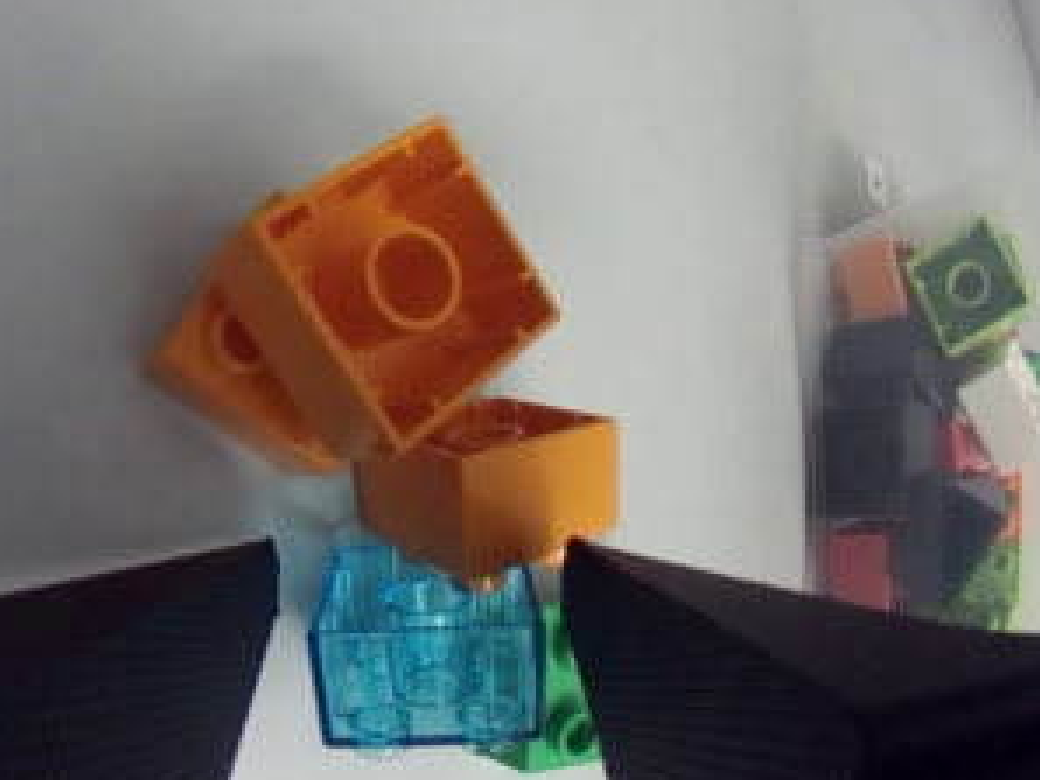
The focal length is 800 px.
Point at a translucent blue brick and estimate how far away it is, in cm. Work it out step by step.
Pixel: (414, 680)
Opposite edges: (309, 643), (544, 643)
Span in pixels = 544 − 309 = 235 px
True span ≈ 3.6 cm
Distance from the camera = focal length × true span ÷ span in pixels = 800 × 3.6 ÷ 235 = 12.3 cm
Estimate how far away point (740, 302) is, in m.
0.203
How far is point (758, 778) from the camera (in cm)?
5.9
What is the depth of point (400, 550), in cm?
12.5
